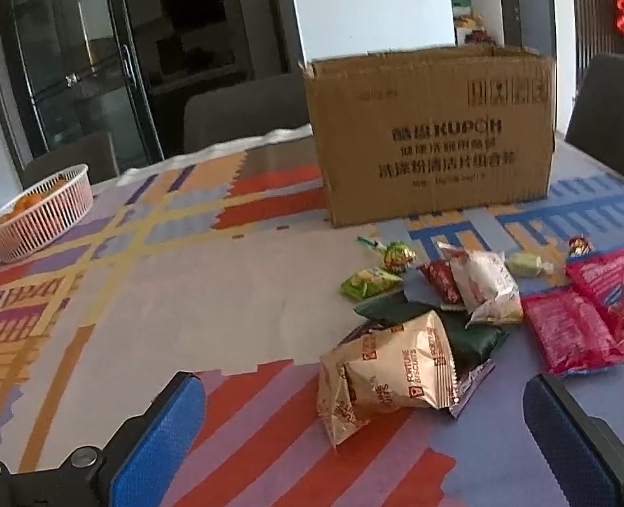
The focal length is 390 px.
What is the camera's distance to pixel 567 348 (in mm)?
187

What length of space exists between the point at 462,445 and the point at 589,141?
0.858 meters

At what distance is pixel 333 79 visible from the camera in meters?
0.303

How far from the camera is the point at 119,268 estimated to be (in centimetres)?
42.1

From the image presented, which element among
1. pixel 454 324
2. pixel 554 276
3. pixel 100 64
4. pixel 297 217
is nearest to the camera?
pixel 454 324

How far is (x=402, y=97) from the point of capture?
0.307 m

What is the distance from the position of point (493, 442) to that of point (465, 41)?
13.350 feet

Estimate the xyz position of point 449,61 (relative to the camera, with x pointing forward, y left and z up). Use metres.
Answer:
(0.287, -0.111, 0.164)

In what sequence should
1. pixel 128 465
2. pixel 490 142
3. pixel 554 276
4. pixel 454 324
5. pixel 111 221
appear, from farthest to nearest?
1. pixel 111 221
2. pixel 490 142
3. pixel 554 276
4. pixel 454 324
5. pixel 128 465

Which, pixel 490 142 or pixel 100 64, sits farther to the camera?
pixel 100 64

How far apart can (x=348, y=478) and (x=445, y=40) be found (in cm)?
157.7

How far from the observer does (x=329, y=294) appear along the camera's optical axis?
11.93 inches

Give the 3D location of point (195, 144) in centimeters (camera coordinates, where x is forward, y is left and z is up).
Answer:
(89.4, 28.7, 26.0)

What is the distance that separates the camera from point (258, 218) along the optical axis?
1.470ft

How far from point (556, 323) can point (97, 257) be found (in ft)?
1.674

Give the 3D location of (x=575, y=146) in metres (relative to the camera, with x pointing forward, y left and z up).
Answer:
(0.757, -0.622, 0.267)

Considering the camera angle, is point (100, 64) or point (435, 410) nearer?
point (435, 410)

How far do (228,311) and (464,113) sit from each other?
0.263 m

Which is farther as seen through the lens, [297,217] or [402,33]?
[402,33]

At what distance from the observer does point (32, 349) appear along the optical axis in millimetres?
323

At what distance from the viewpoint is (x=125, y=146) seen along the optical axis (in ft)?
5.559

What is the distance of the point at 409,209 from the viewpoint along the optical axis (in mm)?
371

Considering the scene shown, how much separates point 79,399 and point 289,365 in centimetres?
17.7
